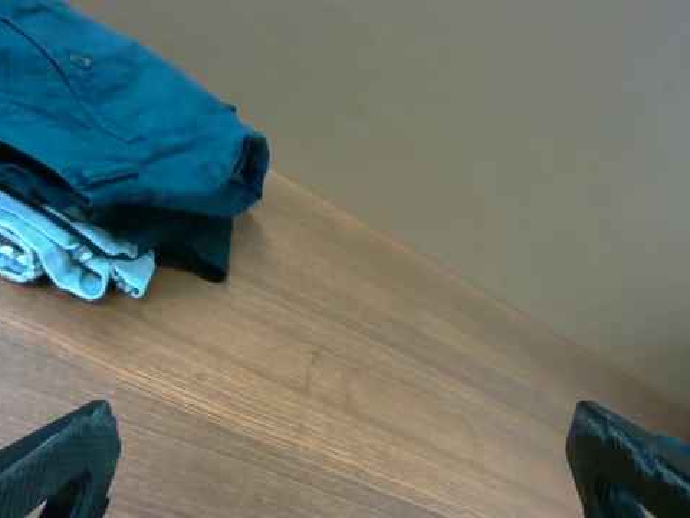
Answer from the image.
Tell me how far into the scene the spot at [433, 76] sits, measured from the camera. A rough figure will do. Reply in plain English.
The z-distance from the camera to the spot at [433, 76] is 53 cm.

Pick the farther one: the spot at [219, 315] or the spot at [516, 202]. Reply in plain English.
Of the pair the spot at [219, 315] and the spot at [516, 202], the one farther out is the spot at [516, 202].

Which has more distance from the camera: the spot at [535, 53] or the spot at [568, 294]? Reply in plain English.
Looking at the spot at [568, 294] and the spot at [535, 53], the one further back is the spot at [568, 294].

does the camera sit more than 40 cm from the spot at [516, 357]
Yes

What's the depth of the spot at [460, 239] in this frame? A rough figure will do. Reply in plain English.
Looking through the camera, the spot at [460, 239] is about 64 cm away.

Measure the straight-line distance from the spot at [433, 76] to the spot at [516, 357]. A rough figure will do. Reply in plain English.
distance from the spot at [433, 76] to the spot at [516, 357] is roughly 35 cm

